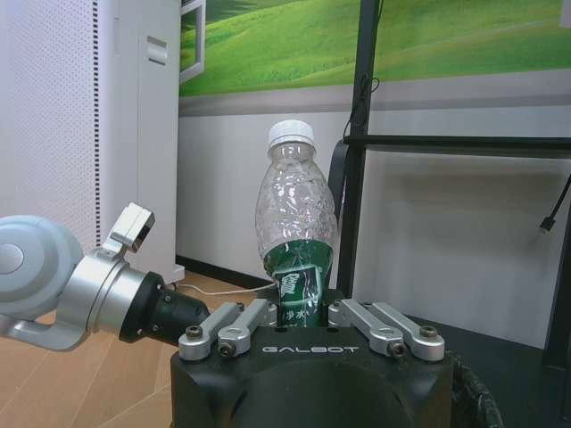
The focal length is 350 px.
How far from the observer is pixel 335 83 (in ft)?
3.721

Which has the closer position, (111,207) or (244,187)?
(111,207)

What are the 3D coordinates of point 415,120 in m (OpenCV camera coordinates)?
(0.389, -0.280, 1.014)

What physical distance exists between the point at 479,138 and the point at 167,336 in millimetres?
658

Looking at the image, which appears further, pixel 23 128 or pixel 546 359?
pixel 23 128

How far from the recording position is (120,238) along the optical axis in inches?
13.34

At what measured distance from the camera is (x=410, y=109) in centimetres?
101.8

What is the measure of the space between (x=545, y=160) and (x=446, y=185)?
232 millimetres

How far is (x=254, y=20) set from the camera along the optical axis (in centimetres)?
127.9

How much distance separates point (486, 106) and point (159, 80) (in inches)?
37.89

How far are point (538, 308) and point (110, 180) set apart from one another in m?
1.219

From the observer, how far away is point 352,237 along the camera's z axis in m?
1.004

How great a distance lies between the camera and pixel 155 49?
108.1 centimetres

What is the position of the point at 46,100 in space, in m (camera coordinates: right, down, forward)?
(-0.743, -0.370, 1.096)

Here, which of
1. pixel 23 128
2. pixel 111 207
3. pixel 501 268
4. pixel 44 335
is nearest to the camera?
pixel 44 335

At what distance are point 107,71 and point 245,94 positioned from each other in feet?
1.674

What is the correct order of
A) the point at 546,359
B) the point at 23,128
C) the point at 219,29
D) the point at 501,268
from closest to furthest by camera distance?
the point at 546,359 < the point at 501,268 < the point at 23,128 < the point at 219,29

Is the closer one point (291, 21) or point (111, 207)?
point (111, 207)

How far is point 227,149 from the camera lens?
1.403m

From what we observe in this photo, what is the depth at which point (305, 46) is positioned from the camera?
1180 millimetres

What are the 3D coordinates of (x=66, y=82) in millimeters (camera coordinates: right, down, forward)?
(-638, -400, 1027)

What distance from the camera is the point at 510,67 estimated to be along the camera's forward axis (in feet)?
2.883

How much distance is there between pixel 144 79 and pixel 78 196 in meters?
0.409
